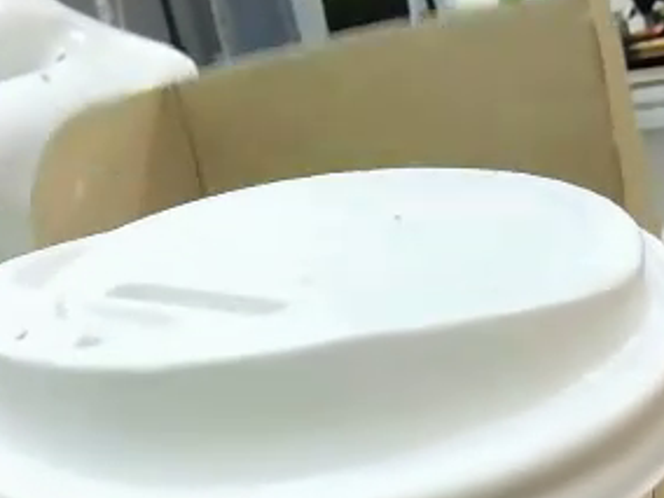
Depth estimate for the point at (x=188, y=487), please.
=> Around 2.6 in.
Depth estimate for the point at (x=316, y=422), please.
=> Around 2.5 in.
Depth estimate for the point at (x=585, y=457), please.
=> Around 2.6 in.
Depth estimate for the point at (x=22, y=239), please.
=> Around 23.6 in.
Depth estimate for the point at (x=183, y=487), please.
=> Around 2.6 in.
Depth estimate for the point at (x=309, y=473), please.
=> Around 2.5 in.
